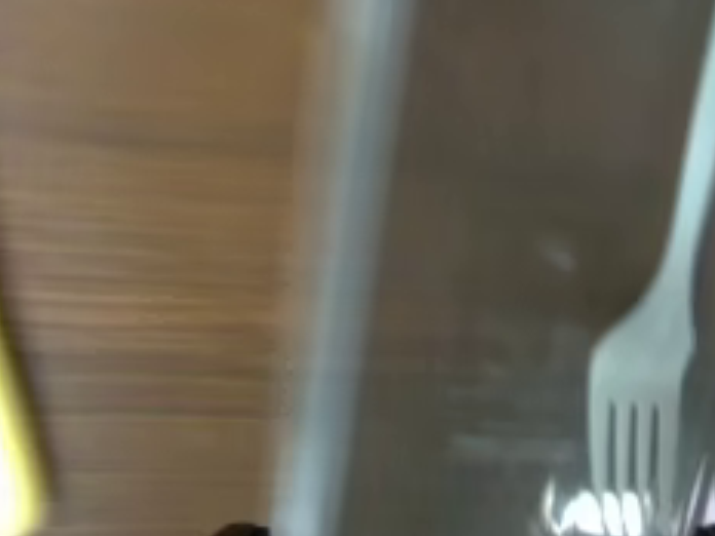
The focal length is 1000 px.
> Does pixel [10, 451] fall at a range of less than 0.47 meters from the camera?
Yep.
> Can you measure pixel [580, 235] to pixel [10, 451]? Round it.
14 centimeters.
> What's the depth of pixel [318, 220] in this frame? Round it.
24 centimeters.
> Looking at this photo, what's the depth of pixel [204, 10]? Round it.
22 centimeters.
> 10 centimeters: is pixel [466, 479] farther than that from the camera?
Yep.
